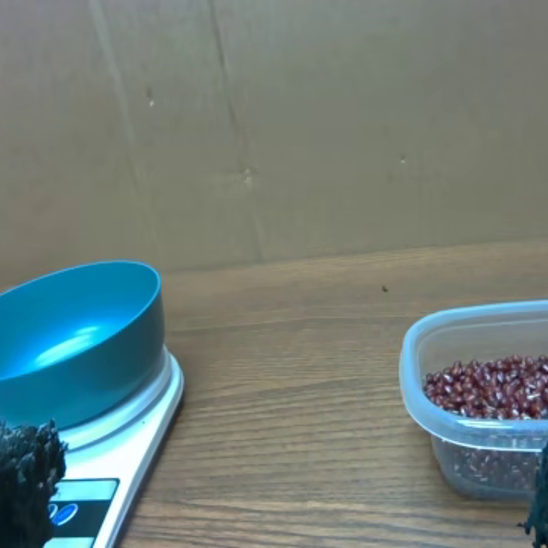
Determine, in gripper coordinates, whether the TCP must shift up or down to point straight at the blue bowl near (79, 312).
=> down
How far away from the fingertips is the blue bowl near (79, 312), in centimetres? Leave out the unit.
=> 40.5
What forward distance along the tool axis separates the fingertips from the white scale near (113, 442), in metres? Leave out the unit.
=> 0.194
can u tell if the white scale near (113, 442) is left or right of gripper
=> left
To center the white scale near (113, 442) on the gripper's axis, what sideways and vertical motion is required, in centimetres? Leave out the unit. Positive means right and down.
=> -13.6, 18.3
